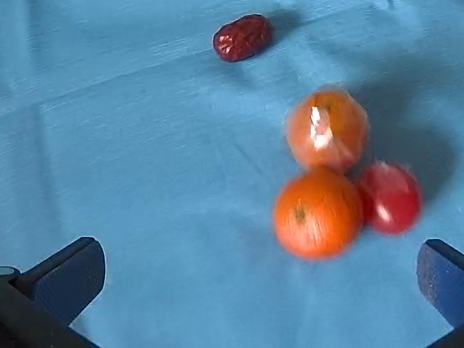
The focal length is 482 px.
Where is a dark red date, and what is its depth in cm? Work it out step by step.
Pixel: (242, 38)
Edge pixels: (216, 51), (273, 25)
Size in pixels = sqrt((273 - 216)^2 + (51 - 25)^2) = 63 px
Physical size ≈ 3.4 cm
Distance from the camera = focal length * physical size / size in pixels = 482 * 3.4 / 63 = 26.0 cm
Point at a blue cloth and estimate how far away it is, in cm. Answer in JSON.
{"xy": [83, 96], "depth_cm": 24.0}
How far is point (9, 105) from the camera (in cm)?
23.5
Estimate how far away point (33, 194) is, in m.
0.211
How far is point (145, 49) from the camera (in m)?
0.256
